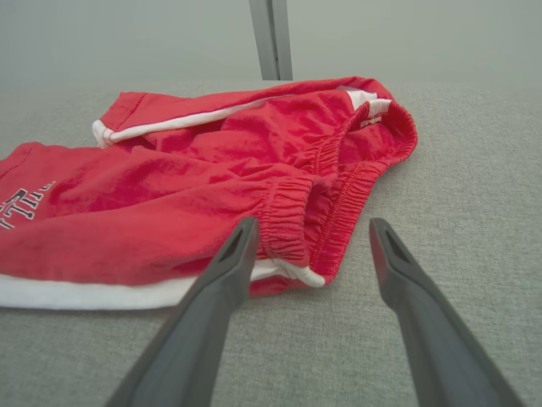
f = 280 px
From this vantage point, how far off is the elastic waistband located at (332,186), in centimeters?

17.4

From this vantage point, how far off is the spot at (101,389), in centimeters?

13.8

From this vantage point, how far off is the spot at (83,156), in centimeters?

25.1

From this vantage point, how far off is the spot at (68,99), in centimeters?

40.8

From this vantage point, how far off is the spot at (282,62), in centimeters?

65.1

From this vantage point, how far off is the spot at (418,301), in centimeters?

6.8

